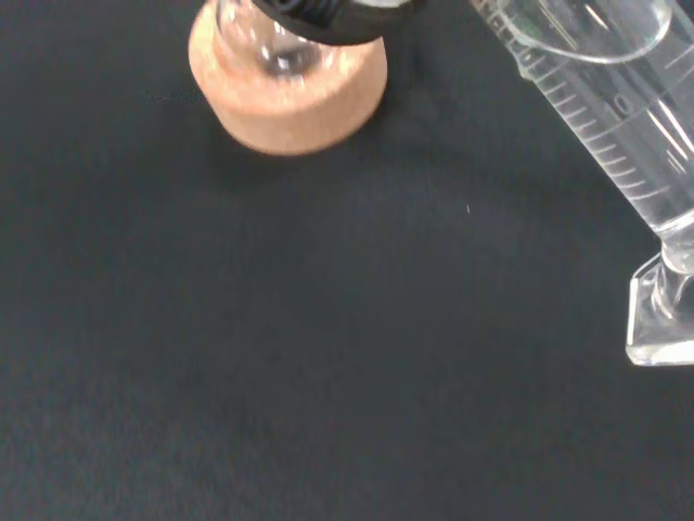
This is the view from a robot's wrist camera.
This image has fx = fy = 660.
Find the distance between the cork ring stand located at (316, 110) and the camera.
approx. 0.255 m

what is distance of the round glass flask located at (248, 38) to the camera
approx. 0.245 m

